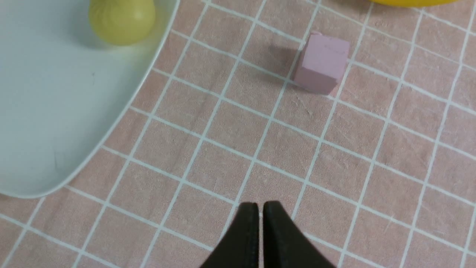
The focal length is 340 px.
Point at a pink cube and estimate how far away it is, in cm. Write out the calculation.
Location: (322, 60)
Edge pixels: (313, 92), (330, 37)
Span in the image = √((330 − 313)² + (92 − 37)²) = 58 px
Physical span ≈ 4.9 cm
Distance = focal length × physical span / span in the image = 340 × 4.9 / 58 = 28.7 cm
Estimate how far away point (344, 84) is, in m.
0.309
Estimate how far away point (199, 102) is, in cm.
29.7
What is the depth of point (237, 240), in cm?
8.8
